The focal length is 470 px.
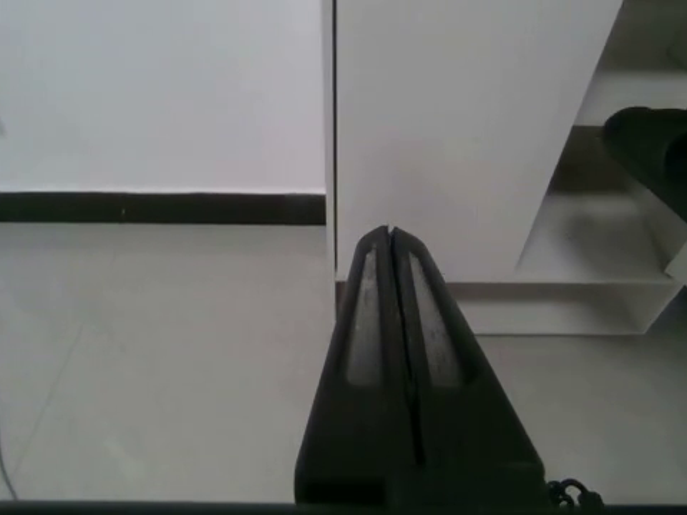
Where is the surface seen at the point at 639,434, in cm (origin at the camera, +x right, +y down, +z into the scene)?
(46.6, 27.9, 71.3)

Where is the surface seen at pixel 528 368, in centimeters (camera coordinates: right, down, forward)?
(31.5, 18.9, 78.1)

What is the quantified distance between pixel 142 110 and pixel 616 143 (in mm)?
716

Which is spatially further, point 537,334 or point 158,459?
point 537,334

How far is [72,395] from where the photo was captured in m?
0.71

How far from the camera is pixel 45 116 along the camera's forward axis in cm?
80.1

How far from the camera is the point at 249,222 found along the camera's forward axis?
3.097 ft

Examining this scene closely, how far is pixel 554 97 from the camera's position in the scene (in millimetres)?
492

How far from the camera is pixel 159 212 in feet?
3.03

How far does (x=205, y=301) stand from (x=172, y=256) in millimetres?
129

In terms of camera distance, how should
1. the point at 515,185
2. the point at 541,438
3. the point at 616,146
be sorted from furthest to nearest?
the point at 541,438 → the point at 515,185 → the point at 616,146

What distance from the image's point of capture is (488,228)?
2.036 ft

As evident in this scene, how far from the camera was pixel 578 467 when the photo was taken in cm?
67.8

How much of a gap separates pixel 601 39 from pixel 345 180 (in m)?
0.30

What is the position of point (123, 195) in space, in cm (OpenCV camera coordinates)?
(-42.3, -11.9, 89.8)

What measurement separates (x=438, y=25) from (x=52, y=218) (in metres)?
0.84

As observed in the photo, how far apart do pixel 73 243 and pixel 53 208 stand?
0.08 meters

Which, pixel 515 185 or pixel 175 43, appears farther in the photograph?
pixel 175 43

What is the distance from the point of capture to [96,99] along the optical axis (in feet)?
2.56

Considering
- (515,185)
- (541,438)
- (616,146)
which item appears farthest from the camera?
(541,438)

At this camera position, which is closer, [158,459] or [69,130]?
[158,459]

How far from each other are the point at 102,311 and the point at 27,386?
159mm

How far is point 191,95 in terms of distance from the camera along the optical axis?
779mm
